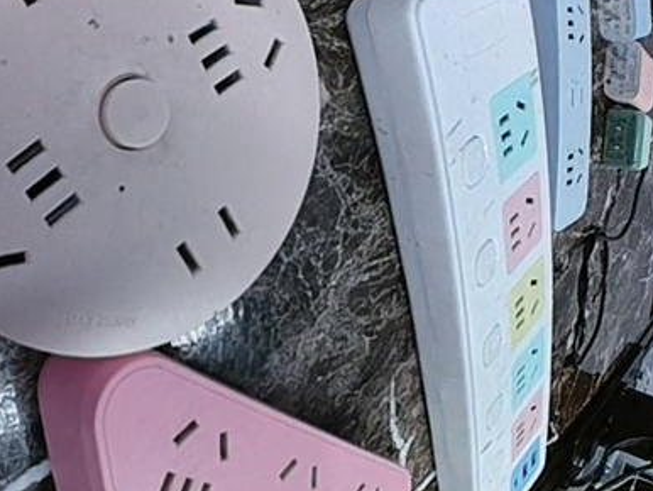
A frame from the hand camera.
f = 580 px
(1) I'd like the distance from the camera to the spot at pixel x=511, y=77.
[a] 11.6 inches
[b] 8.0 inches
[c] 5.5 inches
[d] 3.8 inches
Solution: [b]
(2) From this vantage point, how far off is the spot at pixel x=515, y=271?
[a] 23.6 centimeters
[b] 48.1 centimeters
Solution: [a]
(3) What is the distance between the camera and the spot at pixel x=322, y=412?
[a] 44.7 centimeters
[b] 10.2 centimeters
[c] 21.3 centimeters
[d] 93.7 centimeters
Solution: [c]
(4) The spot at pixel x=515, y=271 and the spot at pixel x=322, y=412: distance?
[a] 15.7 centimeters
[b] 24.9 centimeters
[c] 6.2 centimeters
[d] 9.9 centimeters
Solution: [d]
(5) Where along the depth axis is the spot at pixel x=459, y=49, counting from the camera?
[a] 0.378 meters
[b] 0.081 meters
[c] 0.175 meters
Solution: [c]
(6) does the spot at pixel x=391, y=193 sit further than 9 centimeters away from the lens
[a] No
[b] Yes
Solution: [b]
